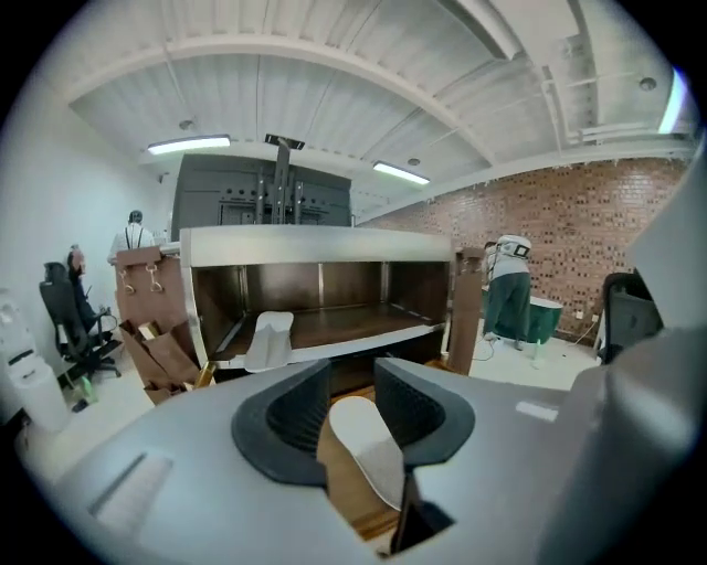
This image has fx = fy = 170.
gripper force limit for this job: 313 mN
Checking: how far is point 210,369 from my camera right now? 28.4 cm from the camera.
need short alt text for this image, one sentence Fisheye gripper view of pale slippers at an open brown shelf in a bright room with a brick wall.
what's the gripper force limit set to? 313 mN
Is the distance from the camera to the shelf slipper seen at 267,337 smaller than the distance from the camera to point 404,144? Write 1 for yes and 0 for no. 1
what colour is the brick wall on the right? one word Brown
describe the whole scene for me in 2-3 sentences A wide fisheye view from a gripper shows its dark jaws in front of an open shelf unit with a dark brown interior, with pale slipper-shaped items at the shelf and between the jaws. Behind it is a bright room with a white ribbed ceiling, strip lights and a brick wall on the right. A few people are around the room, along with black office chairs.
